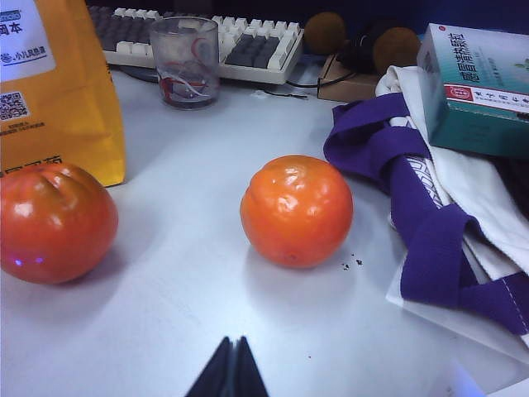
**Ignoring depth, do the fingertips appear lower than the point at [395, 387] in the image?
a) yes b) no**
b)

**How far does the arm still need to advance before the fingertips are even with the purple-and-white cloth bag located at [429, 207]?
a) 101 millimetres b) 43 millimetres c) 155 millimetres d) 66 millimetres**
c)

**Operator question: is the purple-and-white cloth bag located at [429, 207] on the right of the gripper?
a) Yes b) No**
a)

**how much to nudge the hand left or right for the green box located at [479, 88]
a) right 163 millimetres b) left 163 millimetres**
a)

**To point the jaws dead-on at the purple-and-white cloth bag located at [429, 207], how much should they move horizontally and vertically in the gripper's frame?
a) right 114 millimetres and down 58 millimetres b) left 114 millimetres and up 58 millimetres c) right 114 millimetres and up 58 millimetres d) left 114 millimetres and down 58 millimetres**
a)

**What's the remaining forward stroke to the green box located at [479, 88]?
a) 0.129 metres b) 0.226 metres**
b)

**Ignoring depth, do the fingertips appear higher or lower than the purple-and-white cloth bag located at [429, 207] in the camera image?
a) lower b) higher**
a)

